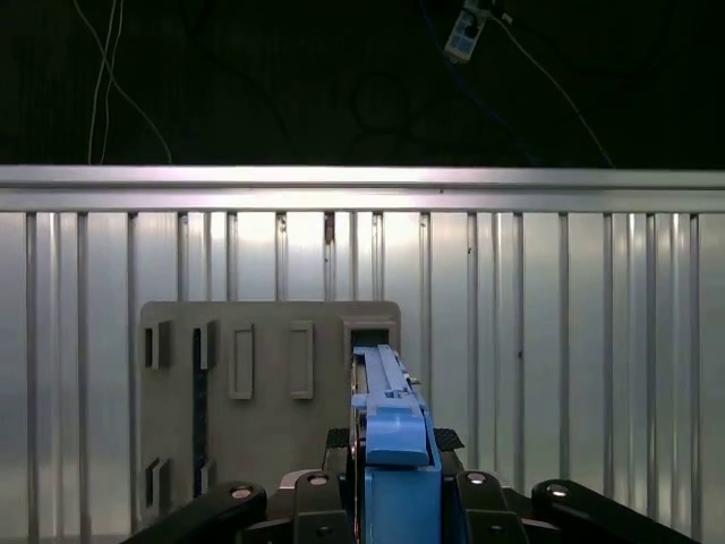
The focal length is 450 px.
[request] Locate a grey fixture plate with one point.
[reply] (266, 397)
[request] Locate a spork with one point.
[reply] No spork in view, so I can't say.
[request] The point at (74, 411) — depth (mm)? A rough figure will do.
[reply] 358mm
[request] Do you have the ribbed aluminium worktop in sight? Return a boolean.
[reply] true
